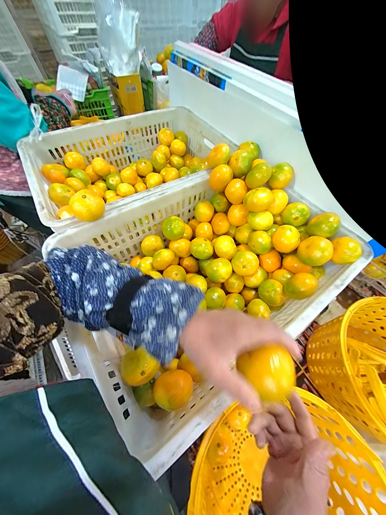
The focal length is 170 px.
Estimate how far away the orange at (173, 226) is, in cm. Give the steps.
Endpoints: (173, 216), (173, 240)
True size ≈ 7.2 cm
Size in pixels = 240 − 216 = 24 px
Distance = focal length × true size ÷ size in pixels = 170 × 7.2 ÷ 24 = 51.0 cm
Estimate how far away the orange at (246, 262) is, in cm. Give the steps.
Endpoints: (231, 263), (259, 263)
True size ≈ 7.4 cm
Size in pixels = 259 − 231 = 28 px
Distance = focal length × true size ÷ size in pixels = 170 × 7.4 ÷ 28 = 44.9 cm
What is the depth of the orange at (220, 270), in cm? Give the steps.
Endpoints: (205, 270), (232, 270)
True size ≈ 7.2 cm
Size in pixels = 232 − 205 = 27 px
Distance = focal length × true size ÷ size in pixels = 170 × 7.2 ÷ 27 = 45.3 cm
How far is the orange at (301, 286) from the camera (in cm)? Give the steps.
Endpoints: (283, 286), (318, 286)
True size ≈ 7.9 cm
Size in pixels = 318 − 283 = 35 px
Distance = focal length × true size ÷ size in pixels = 170 × 7.9 ÷ 35 = 38.4 cm
